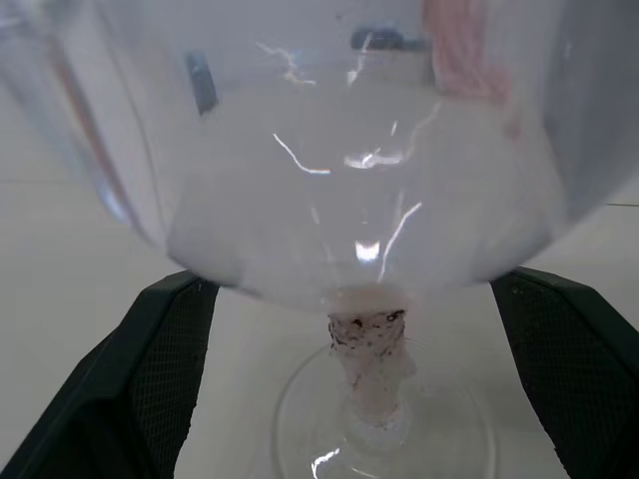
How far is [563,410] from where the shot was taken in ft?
0.235

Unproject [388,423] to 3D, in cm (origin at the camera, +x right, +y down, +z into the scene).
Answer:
(2.2, 5.6, 11.8)

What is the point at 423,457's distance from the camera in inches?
4.45

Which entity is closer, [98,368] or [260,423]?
[98,368]

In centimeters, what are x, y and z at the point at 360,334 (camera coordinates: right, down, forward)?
(1.0, 2.0, 8.1)

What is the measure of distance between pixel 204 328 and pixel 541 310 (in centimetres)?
7.0

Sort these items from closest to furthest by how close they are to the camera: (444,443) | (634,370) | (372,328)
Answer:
1. (634,370)
2. (372,328)
3. (444,443)

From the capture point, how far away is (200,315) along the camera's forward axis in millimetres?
83

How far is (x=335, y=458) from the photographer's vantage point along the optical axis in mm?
118

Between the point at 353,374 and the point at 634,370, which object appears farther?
the point at 353,374

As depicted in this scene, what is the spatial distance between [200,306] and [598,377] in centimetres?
7.4

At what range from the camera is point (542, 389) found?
7.7cm

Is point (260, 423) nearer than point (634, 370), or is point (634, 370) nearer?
point (634, 370)

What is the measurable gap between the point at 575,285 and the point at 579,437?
0.089 feet

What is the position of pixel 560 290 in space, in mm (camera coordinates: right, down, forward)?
(46, 10, 73)

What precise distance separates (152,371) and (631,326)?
0.079 metres

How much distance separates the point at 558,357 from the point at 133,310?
0.078m

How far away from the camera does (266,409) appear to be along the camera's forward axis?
0.412 ft

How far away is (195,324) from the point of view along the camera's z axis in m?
0.080

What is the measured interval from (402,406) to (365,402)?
0.026 meters

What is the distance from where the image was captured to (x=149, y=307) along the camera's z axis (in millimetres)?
69

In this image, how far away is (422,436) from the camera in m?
0.116

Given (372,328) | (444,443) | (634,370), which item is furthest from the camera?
(444,443)
